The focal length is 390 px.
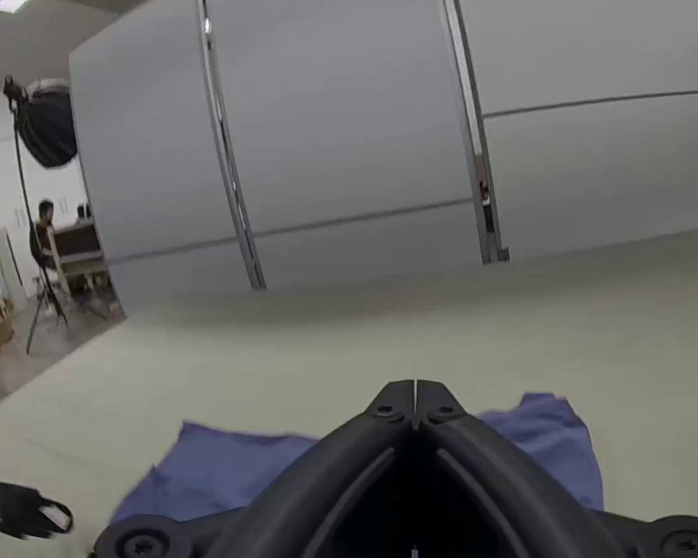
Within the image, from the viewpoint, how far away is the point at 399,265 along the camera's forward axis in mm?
1572

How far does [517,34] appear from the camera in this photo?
114.2 cm

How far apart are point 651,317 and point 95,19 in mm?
10098

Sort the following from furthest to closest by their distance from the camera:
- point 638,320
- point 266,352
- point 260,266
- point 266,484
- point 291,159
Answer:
1. point 260,266
2. point 291,159
3. point 266,352
4. point 638,320
5. point 266,484

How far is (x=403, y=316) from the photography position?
89.5 centimetres

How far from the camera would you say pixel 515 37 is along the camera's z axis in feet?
3.764

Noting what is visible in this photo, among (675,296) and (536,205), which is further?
(536,205)

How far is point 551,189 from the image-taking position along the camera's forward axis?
4.292ft

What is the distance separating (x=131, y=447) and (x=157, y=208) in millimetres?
1419

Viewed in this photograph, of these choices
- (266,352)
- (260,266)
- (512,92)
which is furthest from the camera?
(260,266)

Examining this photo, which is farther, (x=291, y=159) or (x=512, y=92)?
(x=291, y=159)

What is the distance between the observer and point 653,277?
2.339ft

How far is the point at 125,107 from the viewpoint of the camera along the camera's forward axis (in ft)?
5.354

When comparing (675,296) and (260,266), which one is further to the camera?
(260,266)

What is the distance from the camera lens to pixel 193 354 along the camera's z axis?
925 millimetres

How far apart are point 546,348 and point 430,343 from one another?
22.1cm

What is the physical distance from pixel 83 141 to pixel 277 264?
130.9 centimetres

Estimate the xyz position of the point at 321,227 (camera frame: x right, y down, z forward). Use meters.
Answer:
(-0.112, -0.204, 1.596)

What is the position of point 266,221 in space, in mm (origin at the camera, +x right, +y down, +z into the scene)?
(-353, -235, 1647)

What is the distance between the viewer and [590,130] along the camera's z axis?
119.6 centimetres

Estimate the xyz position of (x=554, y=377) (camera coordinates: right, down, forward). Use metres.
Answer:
(0.308, 0.161, 0.543)

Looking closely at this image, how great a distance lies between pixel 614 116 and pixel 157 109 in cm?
194.6

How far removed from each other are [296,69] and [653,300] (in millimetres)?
1424
